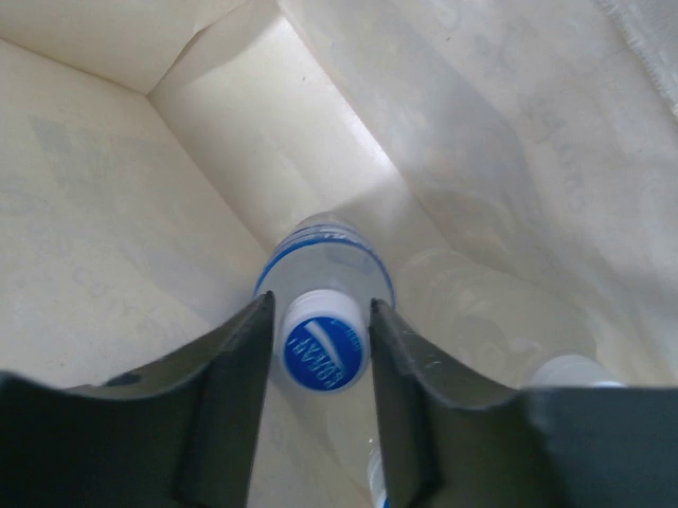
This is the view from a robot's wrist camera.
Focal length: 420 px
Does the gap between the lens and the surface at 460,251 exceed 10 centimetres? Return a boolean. true
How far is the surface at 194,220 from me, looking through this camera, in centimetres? 25
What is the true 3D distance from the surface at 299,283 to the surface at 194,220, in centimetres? 13
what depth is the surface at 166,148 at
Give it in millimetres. 286
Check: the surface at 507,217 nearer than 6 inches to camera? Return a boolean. false
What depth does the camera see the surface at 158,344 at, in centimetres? 15
